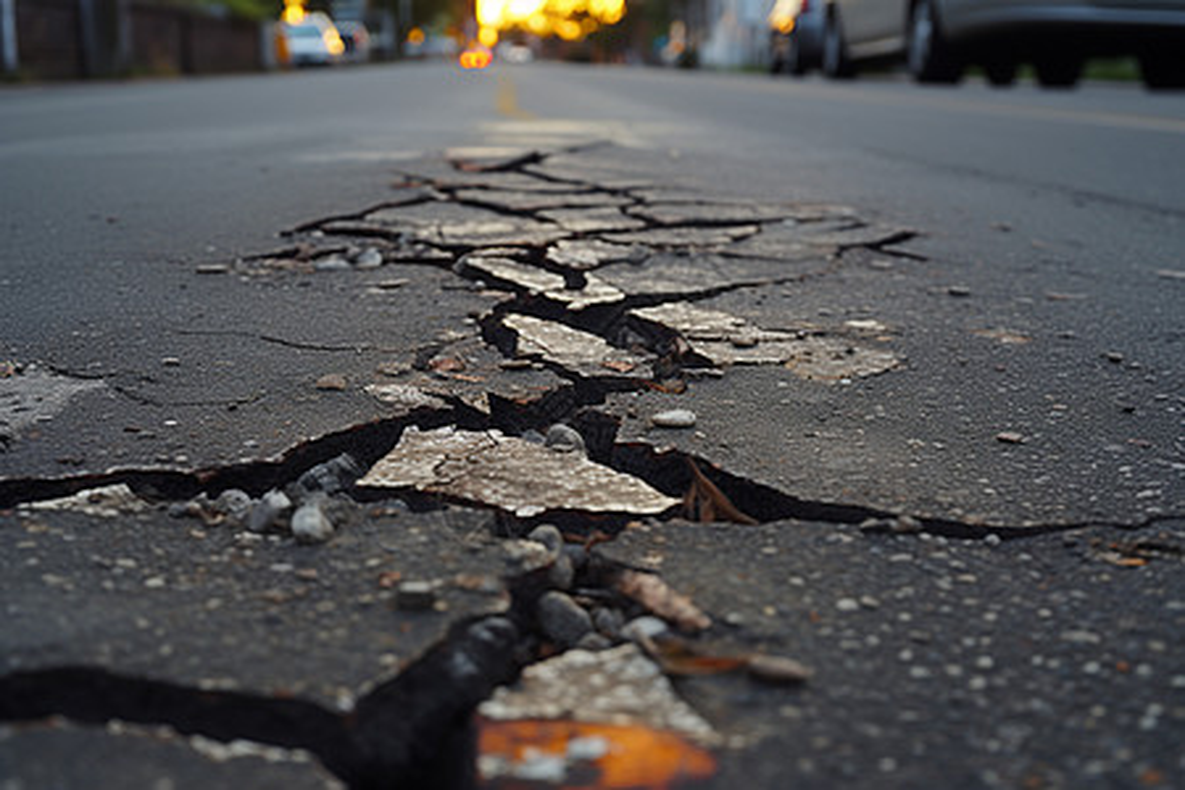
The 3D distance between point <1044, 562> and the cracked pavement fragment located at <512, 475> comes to 0.43 m.
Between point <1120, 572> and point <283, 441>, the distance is 0.70 m.
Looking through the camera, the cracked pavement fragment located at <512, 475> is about 1.56 m away.
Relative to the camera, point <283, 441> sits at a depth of 1.63 m.
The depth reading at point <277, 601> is 1.30 m.
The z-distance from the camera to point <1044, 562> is 1.39 m.
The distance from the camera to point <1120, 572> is 1.37 m.
